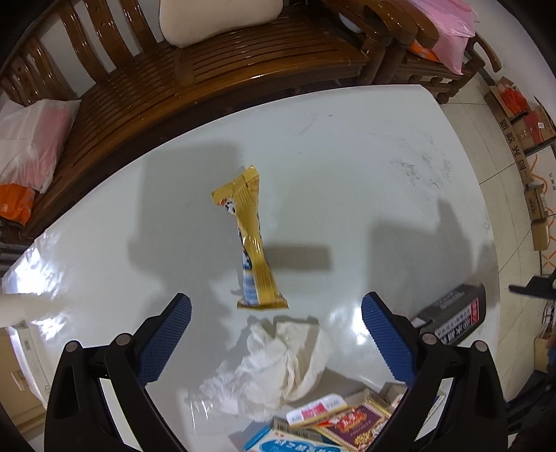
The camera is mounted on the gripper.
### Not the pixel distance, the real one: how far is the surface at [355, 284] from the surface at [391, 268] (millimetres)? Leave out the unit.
39

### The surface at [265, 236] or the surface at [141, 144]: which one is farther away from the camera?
surface at [141, 144]

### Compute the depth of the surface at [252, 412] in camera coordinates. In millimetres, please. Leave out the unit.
151

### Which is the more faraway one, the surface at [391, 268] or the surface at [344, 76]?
surface at [344, 76]

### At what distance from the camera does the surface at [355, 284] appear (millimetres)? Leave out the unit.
172

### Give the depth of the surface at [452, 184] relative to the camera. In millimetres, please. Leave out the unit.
176

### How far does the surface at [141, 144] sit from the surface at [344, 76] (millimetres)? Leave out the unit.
633

